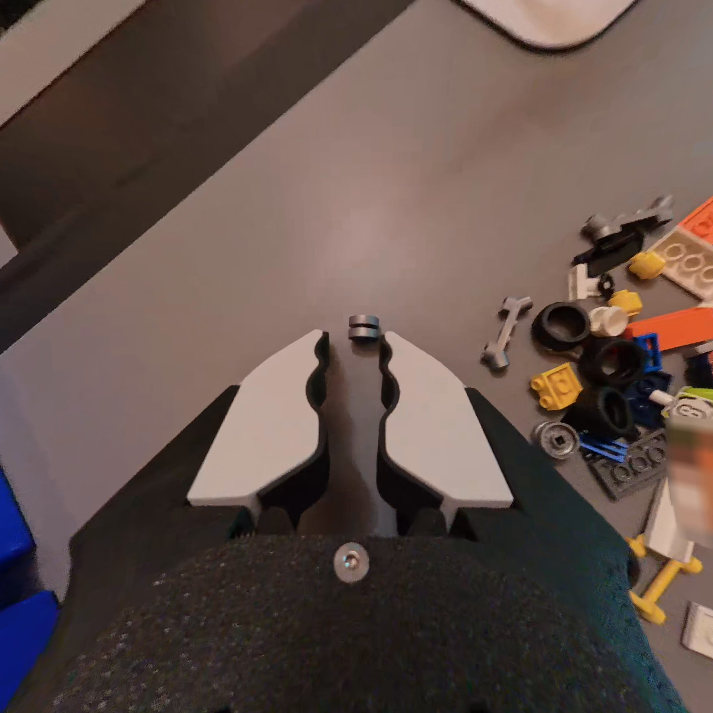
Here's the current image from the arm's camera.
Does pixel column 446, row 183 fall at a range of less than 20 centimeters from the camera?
Yes
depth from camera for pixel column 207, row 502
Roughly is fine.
I'd estimate 6 centimeters.
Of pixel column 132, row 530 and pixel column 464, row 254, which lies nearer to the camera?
Pretty sure it's pixel column 132, row 530.
